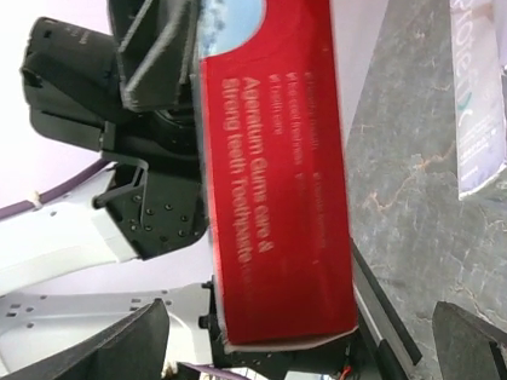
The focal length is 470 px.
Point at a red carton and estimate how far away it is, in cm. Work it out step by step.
Position in the image: (268, 75)
Opposite edges: (205, 155), (341, 143)
Apparent size = sqrt((341 - 205)^2 + (155 - 143)^2) = 137 px
True size: about 3.9 cm
Distance from the camera = focal length * true size / apparent size = 470 * 3.9 / 137 = 13.4 cm
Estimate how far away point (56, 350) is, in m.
0.405
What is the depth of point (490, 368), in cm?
10.3
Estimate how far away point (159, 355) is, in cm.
13.7
